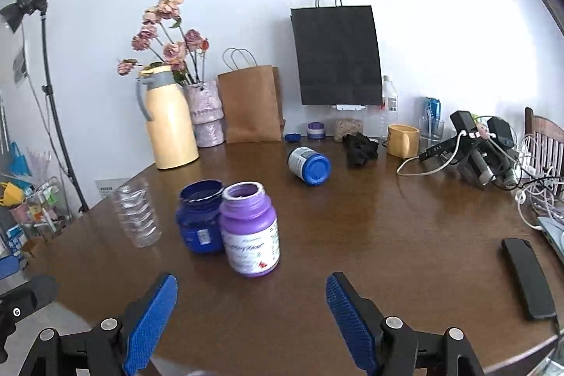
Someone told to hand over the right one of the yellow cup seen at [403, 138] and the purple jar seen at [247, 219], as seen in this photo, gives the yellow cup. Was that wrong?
No
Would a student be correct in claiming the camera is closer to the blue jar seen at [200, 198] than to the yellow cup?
Yes
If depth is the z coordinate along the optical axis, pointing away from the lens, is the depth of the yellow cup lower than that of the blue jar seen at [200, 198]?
No
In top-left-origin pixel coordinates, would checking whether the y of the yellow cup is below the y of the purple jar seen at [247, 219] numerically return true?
Yes
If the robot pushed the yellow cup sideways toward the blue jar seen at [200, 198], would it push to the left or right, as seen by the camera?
Left
